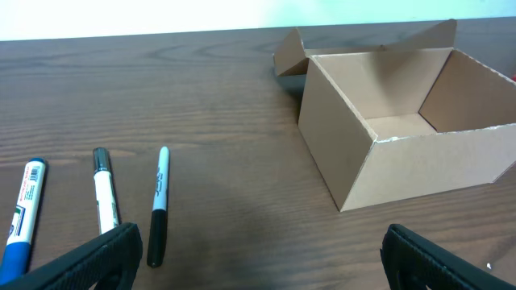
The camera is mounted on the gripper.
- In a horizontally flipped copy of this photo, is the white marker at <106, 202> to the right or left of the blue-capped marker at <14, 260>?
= left
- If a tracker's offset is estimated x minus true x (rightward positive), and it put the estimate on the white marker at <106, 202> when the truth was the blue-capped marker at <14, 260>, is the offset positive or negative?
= positive
